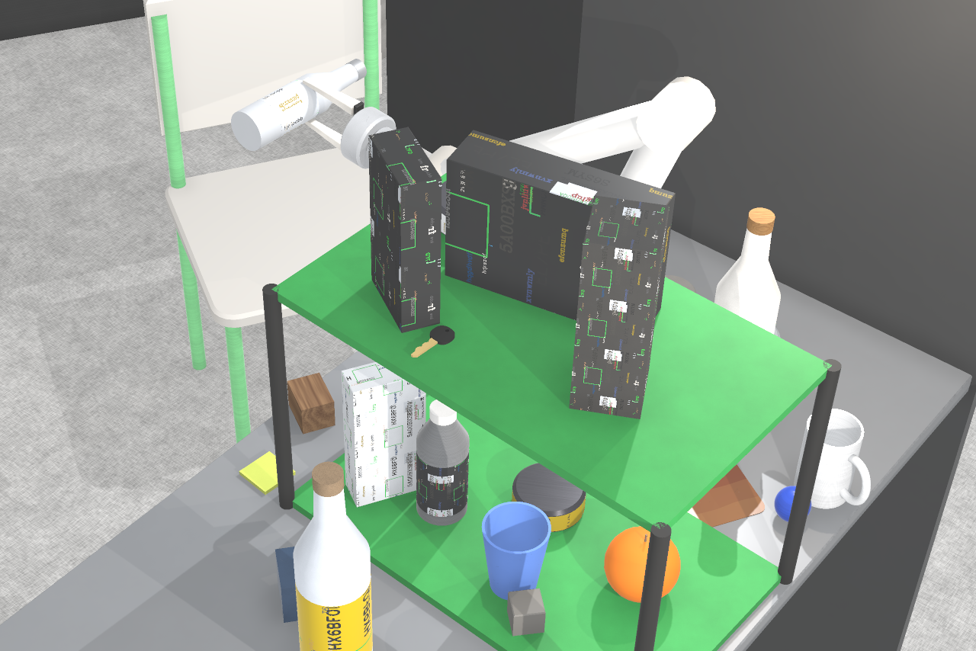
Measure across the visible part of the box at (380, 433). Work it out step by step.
True size: about 8.3 cm
Edge pixels: (344, 435), (417, 432)
Apparent size = sqrt((417 - 344)^2 + (435 - 432)^2) = 73 px
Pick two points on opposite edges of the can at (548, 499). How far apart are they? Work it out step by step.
True size: about 8.9 cm
Edge pixels: (514, 478), (580, 519)
Apparent size = sqrt((580 - 514)^2 + (519 - 478)^2) = 78 px
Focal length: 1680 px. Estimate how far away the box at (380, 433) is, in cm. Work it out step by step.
Distance from the camera = focal length * true size / apparent size = 1680 * 8.3 / 73 = 191.0 cm
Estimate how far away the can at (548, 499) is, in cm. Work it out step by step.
Distance from the camera = focal length * true size / apparent size = 1680 * 8.9 / 78 = 191.7 cm
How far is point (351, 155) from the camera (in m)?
2.337
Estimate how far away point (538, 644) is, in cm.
180.1
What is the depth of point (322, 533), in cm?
161.7
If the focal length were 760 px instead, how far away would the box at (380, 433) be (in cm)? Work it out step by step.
Distance from the camera = focal length * true size / apparent size = 760 * 8.3 / 73 = 86.4 cm
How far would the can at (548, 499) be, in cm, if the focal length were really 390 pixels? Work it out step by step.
Distance from the camera = focal length * true size / apparent size = 390 * 8.9 / 78 = 44.5 cm
